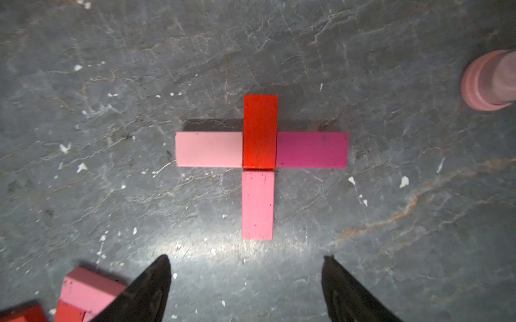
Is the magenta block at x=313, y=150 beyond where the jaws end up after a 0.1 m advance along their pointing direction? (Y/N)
N
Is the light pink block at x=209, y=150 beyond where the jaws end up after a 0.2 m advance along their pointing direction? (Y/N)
N
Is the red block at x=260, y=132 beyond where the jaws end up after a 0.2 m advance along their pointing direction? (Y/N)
N
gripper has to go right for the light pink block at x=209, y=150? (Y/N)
N
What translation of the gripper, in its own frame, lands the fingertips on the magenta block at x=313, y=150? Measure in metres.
right by 0.054 m, up by 0.027 m and forward by 0.080 m
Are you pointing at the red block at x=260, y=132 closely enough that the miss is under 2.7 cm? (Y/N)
N
